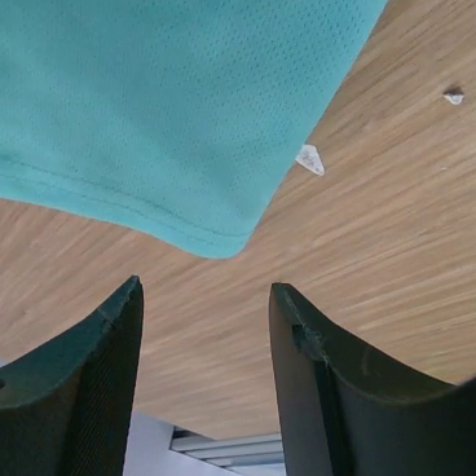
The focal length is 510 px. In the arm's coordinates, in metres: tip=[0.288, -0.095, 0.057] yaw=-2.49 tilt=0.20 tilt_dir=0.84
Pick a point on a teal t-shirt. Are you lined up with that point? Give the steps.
Teal t-shirt: at (132, 69)
Where the gripper would land: (226, 214)
Error right in the image ≈ -0.028 m
Error up in the image ≈ 0.047 m
Image right, in the arm's axes = (cos(yaw), sin(yaw)) = (cos(-2.49), sin(-2.49)) = (-0.795, -0.606)
Image up, in the arm's axes = (-sin(yaw), cos(yaw)) = (0.606, -0.795)
Move = error right × image right + error up × image up = -0.028 × (-0.795, -0.606) + 0.047 × (0.606, -0.795) = (0.051, -0.020) m
New position = tip + move = (0.288, -0.095) + (0.051, -0.020) = (0.339, -0.115) m
Distance to move = √(0.051² + (-0.020)²) = 0.055 m
Lined up (within 0.02 m)? 0.055 ≥ 0.02, so no
